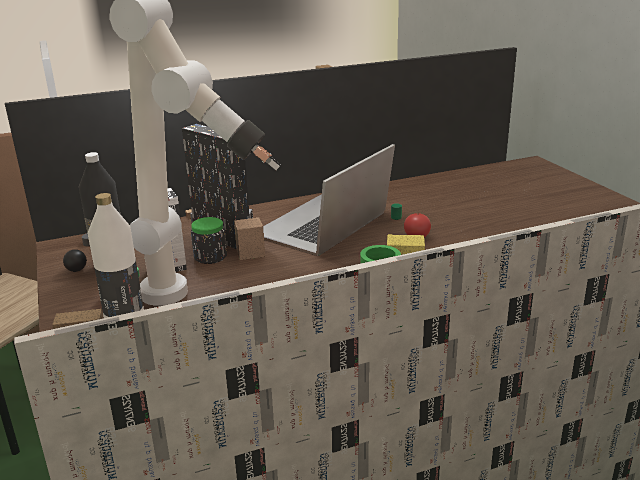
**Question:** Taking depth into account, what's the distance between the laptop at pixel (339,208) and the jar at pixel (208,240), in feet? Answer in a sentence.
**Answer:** It's about 1 ft.

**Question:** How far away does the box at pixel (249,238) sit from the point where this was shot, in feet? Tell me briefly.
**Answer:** 6 ft from the camera.

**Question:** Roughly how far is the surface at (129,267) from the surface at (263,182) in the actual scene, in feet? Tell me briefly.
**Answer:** Approximately 3 ft.

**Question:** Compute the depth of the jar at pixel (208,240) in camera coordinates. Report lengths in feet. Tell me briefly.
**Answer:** 6 ft from the camera.

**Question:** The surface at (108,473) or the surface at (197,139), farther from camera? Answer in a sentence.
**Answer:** The surface at (197,139) lies farther out.

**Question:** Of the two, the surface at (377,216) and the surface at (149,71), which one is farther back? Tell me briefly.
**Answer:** The surface at (377,216), I'd say.

